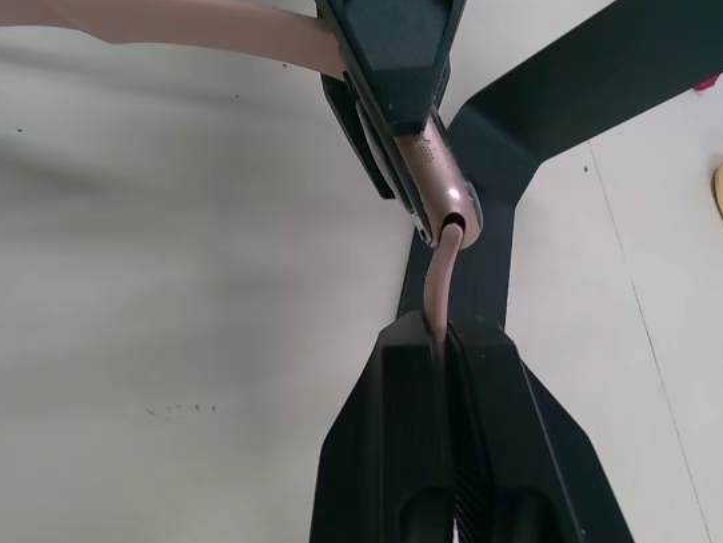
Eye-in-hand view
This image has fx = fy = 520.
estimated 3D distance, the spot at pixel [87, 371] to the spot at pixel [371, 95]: 10.2 cm
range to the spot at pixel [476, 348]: 7.4 cm
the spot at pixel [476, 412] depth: 6.5 cm
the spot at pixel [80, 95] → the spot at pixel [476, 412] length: 14.6 cm
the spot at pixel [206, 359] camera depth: 15.1 cm
